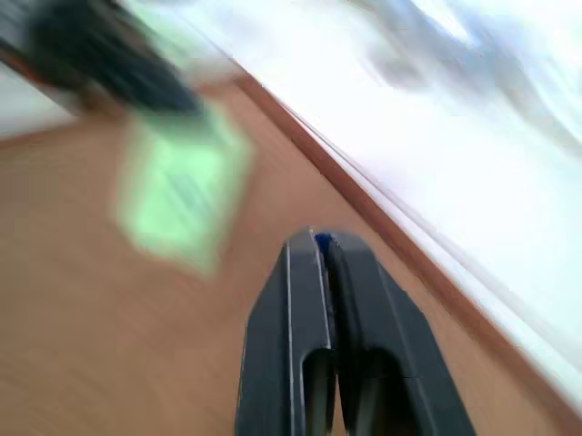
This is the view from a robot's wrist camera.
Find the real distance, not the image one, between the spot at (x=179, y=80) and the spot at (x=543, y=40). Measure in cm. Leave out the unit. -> 39.4
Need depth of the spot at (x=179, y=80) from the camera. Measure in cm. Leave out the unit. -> 18.1
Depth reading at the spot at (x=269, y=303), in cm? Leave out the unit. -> 6.6
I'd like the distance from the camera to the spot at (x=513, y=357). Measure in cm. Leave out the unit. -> 21.9
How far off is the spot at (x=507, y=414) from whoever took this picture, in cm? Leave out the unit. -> 19.8
